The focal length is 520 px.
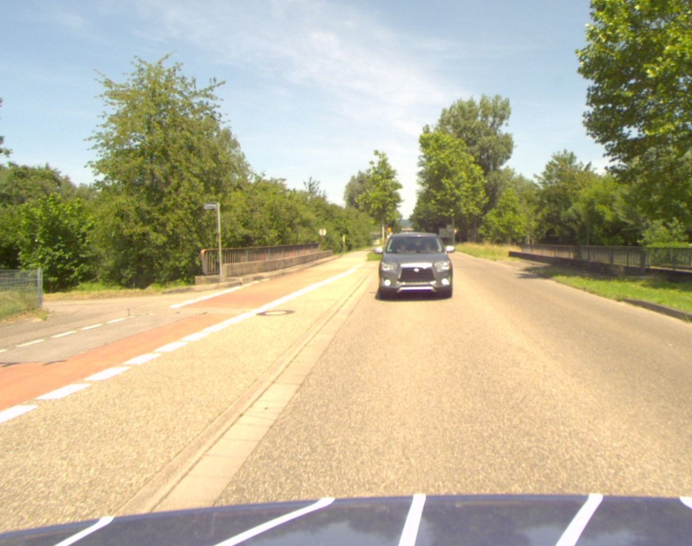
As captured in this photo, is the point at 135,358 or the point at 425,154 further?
the point at 425,154

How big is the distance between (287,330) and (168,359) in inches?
86.2

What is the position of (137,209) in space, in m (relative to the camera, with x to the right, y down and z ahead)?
(-7.43, -2.42, 20.32)

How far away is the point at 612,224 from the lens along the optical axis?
133ft

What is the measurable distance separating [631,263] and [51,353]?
56.4 feet

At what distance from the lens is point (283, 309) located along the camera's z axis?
41.1ft

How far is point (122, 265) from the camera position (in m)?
21.4

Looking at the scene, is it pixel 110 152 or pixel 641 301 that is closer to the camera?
pixel 641 301

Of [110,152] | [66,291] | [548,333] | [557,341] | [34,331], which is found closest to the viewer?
[557,341]

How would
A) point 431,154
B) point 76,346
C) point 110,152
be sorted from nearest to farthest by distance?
point 76,346 → point 110,152 → point 431,154

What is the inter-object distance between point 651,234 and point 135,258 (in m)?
32.8

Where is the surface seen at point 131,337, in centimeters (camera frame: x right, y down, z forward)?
(-368, 110, 1002)

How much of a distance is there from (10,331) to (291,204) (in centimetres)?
2184

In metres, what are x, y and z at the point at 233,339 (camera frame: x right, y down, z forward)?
(-1.79, 1.08, 9.21)

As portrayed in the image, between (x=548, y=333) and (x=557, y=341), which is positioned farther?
(x=548, y=333)

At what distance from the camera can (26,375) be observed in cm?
776

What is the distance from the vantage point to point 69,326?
1193 cm

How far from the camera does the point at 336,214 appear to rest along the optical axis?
57.6 meters

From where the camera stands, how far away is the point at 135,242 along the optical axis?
2205 cm

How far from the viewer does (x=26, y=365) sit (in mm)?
8360

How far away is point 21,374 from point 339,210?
169 feet

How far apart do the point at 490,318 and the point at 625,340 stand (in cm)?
267

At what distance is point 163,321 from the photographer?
38.4 ft
